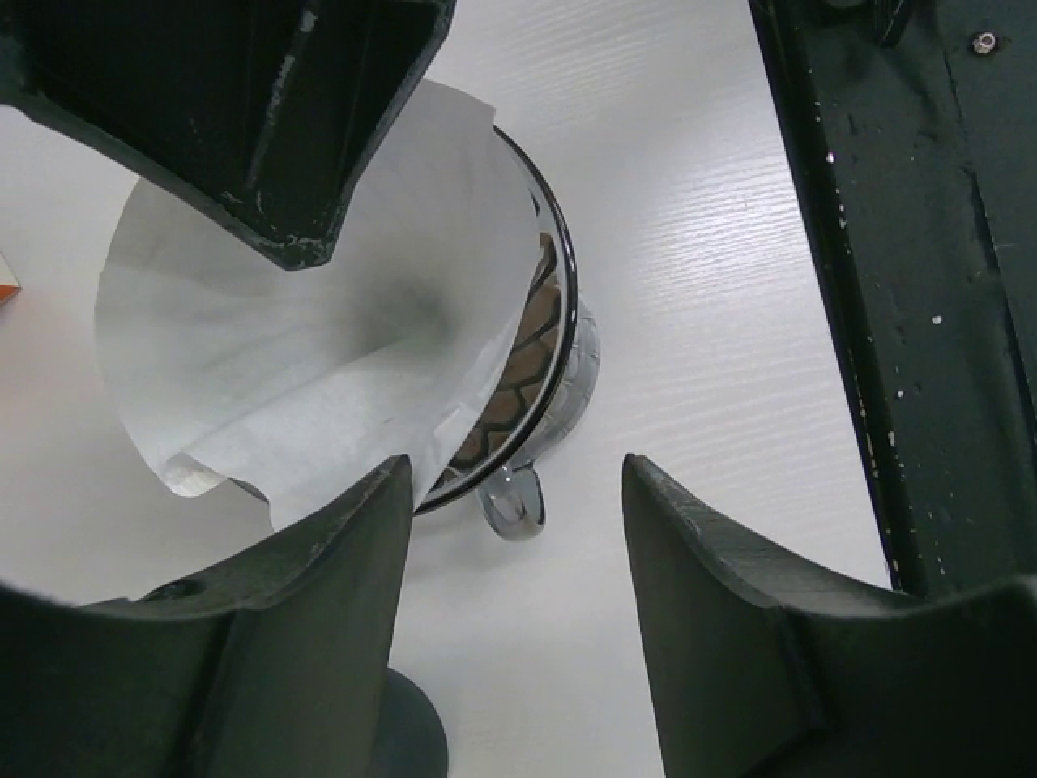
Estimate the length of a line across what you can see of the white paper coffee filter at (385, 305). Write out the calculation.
Actual size ≈ 11.0 cm
Endpoints: (113, 402), (540, 251)
Size in the image = sqrt((540 - 113)^2 + (402 - 251)^2) = 453 px
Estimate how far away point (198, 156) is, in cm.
11.4
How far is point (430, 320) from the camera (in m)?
0.180
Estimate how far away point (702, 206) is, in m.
0.310
